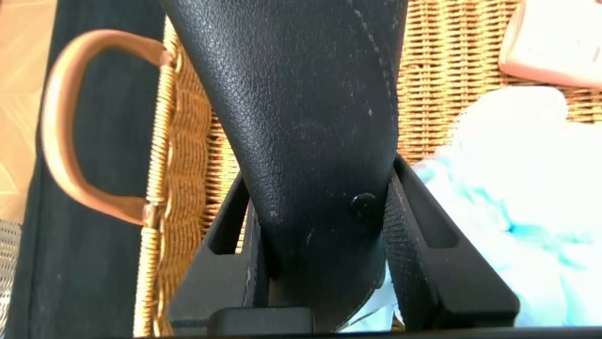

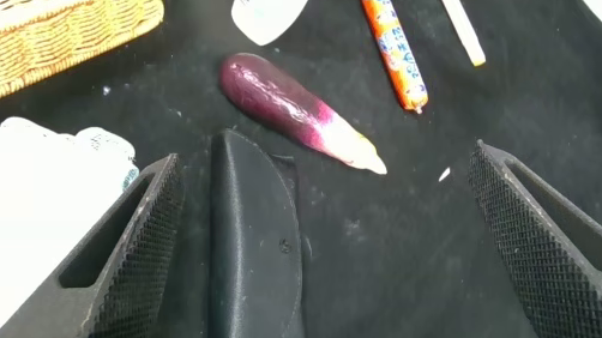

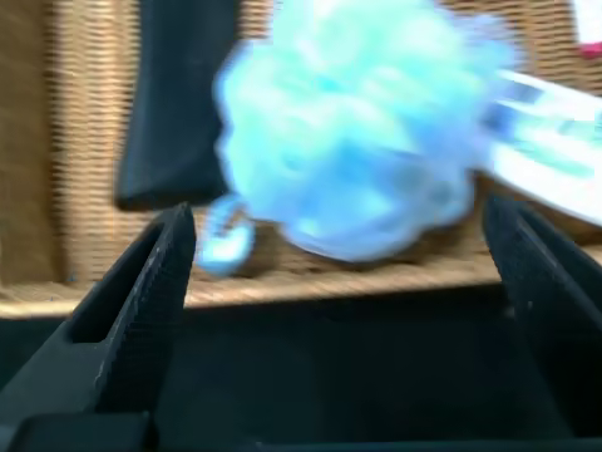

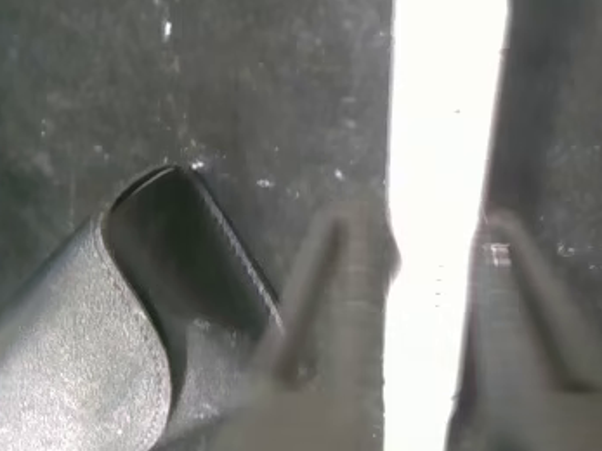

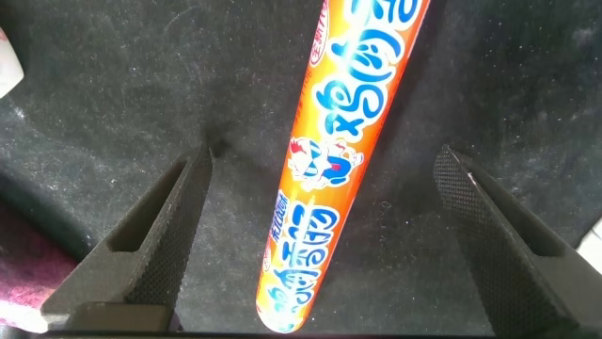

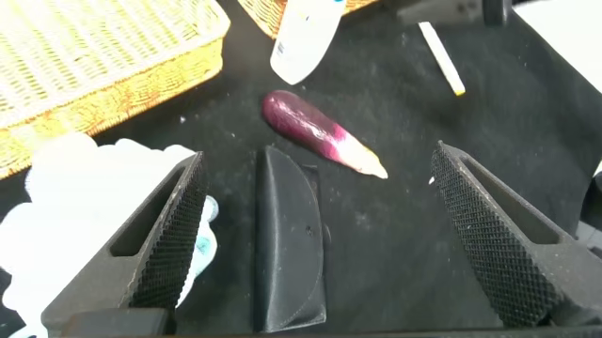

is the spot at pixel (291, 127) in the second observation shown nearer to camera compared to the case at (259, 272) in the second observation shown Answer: no
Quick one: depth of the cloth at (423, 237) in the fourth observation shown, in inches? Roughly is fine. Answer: 4 in
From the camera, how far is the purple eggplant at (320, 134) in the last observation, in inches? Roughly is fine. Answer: 13 in
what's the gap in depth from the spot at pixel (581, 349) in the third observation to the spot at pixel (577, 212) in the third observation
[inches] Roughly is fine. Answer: 5 in
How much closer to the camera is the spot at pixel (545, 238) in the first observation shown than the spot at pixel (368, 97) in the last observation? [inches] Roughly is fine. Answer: 12 in
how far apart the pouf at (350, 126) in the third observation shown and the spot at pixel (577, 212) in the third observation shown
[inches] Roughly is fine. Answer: 5 in
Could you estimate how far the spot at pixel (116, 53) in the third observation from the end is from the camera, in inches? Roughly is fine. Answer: 6 in
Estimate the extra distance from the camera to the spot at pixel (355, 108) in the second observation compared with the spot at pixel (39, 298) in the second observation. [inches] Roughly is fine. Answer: 12 in
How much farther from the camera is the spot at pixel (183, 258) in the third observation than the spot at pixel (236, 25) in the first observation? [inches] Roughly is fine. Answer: 2 in
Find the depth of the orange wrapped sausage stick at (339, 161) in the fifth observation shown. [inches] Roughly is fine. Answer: 4 in
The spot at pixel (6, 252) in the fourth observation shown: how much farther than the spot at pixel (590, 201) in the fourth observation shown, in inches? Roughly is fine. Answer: 4 in
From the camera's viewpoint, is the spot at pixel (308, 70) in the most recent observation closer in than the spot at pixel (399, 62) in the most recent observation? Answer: yes
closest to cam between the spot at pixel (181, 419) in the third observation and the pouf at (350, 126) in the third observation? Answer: the pouf at (350, 126) in the third observation
